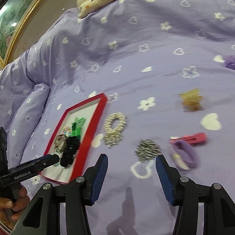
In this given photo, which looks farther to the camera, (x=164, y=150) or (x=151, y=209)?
(x=164, y=150)

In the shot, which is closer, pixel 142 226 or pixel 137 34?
pixel 142 226

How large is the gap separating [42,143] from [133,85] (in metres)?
0.465

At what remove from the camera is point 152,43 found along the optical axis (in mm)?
399

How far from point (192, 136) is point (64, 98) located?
2.055 feet

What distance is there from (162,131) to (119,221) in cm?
16.6

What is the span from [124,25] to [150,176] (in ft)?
1.856

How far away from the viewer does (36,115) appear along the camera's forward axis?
66.7 cm

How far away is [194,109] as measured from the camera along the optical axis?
186 mm

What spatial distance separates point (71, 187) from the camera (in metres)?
0.066

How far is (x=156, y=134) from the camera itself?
0.200 meters

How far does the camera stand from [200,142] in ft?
0.470

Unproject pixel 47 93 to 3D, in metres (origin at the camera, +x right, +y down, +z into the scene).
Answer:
(-0.517, -0.179, 0.756)

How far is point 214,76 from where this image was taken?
0.655 feet

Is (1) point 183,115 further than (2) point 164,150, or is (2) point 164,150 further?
(1) point 183,115

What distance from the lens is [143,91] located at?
0.298 meters

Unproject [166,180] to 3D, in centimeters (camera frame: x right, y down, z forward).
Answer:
(3.7, 4.8, 7.6)

